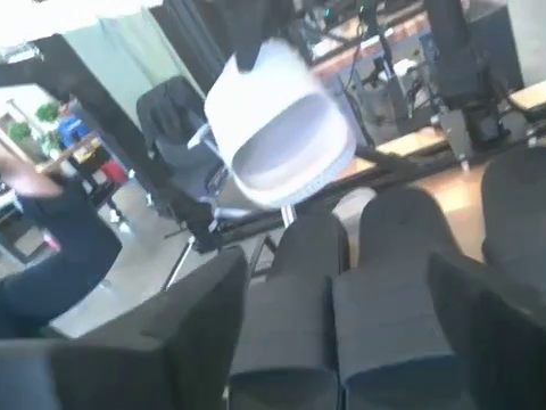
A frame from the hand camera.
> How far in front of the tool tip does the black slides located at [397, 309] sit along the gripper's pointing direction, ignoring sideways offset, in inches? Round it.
Roughly 3 inches.
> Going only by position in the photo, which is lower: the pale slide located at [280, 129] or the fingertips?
The fingertips are lower in the photo.
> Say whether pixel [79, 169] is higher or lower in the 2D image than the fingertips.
In the 2D image, pixel [79, 169] appears higher than the fingertips.
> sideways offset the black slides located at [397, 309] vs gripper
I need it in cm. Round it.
4 centimeters to the right, approximately.
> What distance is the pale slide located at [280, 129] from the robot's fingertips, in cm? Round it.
My estimate: 21 centimeters.
